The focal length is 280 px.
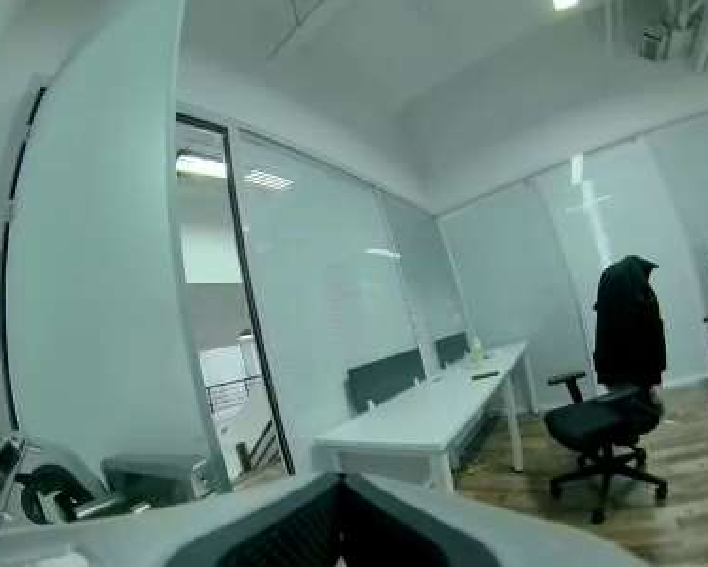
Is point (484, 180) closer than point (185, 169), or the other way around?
point (185, 169)

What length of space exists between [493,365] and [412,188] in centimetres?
193.2

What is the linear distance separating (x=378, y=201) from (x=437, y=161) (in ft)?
4.352

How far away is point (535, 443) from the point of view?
175.8 centimetres

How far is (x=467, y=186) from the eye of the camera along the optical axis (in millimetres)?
2907

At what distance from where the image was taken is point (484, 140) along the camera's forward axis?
2.790m

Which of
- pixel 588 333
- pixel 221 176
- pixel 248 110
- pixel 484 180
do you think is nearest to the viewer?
pixel 221 176

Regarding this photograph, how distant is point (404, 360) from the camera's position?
5.725 ft

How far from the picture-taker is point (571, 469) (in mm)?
1265

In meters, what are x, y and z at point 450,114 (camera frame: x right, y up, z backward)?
(1.072, 1.931, -2.984)

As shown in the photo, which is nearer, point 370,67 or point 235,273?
point 235,273

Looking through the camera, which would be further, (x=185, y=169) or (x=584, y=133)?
(x=584, y=133)

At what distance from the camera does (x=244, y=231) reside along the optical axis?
1.209 metres

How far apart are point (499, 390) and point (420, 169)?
2.573 meters

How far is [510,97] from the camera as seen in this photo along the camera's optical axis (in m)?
2.593

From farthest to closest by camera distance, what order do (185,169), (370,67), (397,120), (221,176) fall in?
(397,120)
(370,67)
(221,176)
(185,169)

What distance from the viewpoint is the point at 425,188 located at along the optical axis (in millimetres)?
3172

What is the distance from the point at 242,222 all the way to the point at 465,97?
9.845ft

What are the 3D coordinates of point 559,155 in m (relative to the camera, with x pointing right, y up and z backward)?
(1.960, 1.289, -2.360)

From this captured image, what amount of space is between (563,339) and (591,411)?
1.376 metres

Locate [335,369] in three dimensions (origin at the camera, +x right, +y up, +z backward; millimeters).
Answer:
(-93, -421, -1349)

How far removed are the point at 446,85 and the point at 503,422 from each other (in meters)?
3.698

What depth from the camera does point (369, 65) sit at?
247.3cm
